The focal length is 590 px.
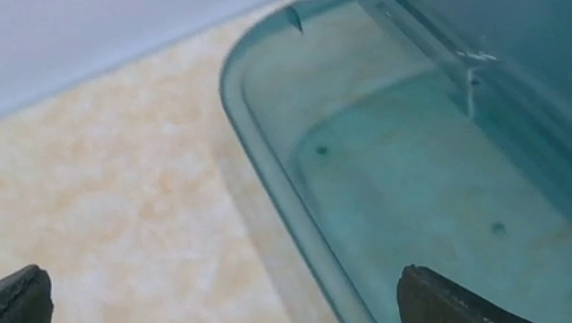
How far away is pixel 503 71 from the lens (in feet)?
1.474

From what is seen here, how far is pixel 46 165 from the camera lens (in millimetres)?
481

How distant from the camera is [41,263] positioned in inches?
16.26

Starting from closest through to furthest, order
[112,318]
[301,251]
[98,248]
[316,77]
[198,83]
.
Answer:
[301,251]
[112,318]
[98,248]
[316,77]
[198,83]

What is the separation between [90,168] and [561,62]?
0.356 m

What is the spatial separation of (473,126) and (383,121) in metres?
0.063

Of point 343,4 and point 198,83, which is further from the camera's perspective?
point 198,83

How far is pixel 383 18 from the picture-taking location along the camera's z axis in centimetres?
45.0

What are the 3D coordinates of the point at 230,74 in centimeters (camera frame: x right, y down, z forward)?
(-3.7, -5.6, 38.5)

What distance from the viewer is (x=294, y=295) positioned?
0.366 m

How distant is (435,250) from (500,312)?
0.265 metres

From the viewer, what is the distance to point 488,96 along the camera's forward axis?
444mm

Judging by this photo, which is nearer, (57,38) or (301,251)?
(301,251)

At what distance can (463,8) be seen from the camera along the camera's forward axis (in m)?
0.452

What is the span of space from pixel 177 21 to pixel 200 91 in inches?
4.22

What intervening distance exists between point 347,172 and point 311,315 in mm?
111

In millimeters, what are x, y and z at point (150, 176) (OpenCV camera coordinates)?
(-106, 12, 452)

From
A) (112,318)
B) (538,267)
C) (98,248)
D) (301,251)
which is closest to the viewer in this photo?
(301,251)

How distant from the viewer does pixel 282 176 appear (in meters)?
0.324

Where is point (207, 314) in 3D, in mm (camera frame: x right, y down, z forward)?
(-50, 97, 366)

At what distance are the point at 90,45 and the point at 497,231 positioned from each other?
39.8 centimetres

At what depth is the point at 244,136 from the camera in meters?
0.348

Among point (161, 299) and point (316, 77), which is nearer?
point (161, 299)
